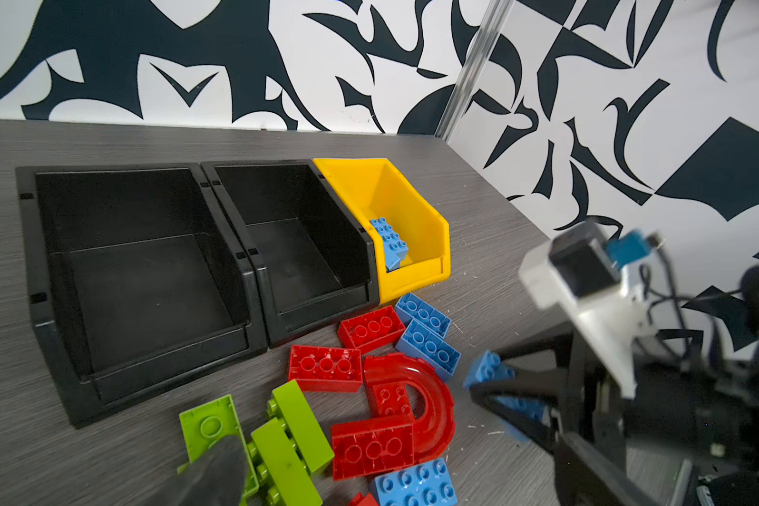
Q1. Which way does the yellow bin seen at (372,187) need to move relative to the camera to reach the blue brick seen at (413,492), farther or closer?
A1. closer

Q2. Which lateral direction increases the gripper's distance from the blue brick seen at (413,492)?
A2. left

Q3. Quick check: is the end effector to the right of the yellow bin seen at (372,187)? Return a boolean.
A3. true

Q4. The yellow bin seen at (372,187) remains still. In the picture, must the blue brick seen at (413,492) travel down or up to get to it?
A4. up

